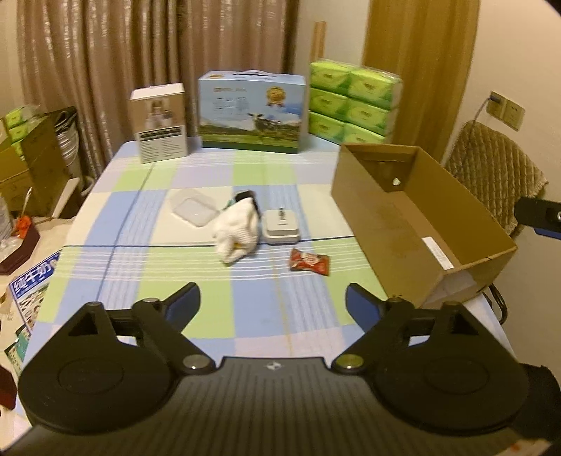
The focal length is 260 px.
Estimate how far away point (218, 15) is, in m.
1.07
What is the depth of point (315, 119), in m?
0.79
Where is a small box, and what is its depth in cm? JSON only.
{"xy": [156, 108], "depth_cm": 55.2}
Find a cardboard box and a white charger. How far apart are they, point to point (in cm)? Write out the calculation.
Cardboard box: pixel (454, 257), depth ≈ 45.2 cm
White charger: pixel (279, 223), depth ≈ 45.5 cm
Difference in the image plane ≈ 37.7 cm
Depth difference = 45.5 - 45.2 = 0.3 cm
Distance = sqrt(difference in the image plane^2 + depth difference^2) = sqrt(37.7^2 + 0.3^2) = 37.7 cm
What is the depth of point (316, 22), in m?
0.89
